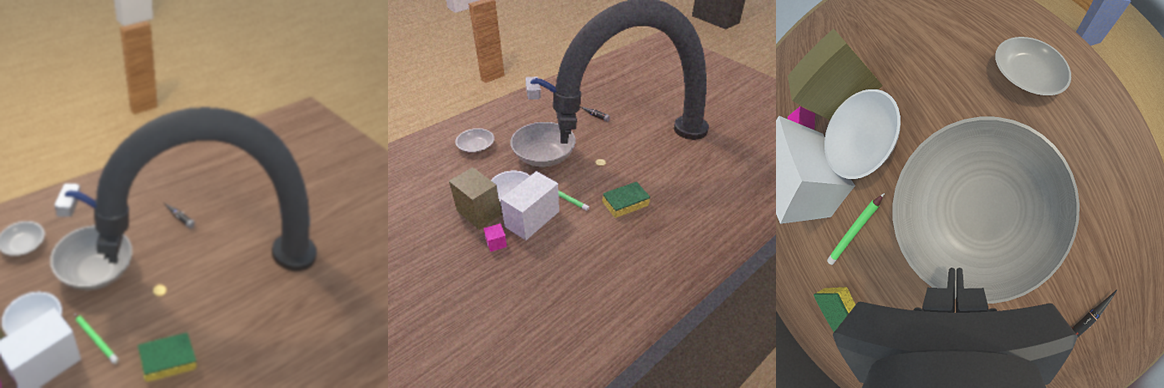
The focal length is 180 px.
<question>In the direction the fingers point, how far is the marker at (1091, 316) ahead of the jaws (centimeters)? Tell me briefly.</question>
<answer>Around 1.7 cm to go.</answer>
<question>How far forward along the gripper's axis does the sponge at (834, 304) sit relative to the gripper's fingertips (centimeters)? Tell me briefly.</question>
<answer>Something like 3.5 cm.</answer>
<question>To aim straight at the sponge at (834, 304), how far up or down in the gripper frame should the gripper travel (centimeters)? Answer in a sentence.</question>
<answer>Offset is 8.9 cm down.</answer>
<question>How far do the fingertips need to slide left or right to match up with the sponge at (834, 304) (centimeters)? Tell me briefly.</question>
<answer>Roughly 16.0 cm left.</answer>
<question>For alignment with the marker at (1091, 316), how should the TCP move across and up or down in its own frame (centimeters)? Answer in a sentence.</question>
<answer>Correction is 18.0 cm right and 10.2 cm down.</answer>
